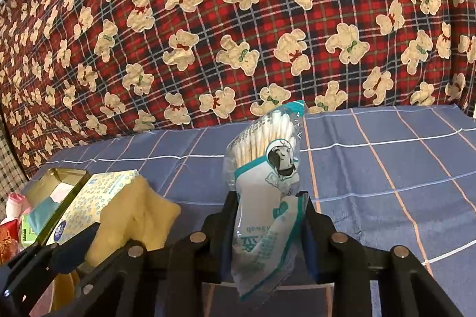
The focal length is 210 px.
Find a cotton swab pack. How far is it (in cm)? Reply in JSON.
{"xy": [261, 160], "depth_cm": 10.3}
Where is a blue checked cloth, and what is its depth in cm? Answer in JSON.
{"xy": [421, 178], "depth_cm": 19.3}
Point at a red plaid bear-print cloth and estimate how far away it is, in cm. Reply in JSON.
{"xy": [139, 19], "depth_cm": 26.6}
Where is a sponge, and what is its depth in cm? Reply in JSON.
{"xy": [137, 214], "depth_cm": 10.2}
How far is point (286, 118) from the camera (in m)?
0.130
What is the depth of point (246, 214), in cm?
9.1
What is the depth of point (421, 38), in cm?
27.2
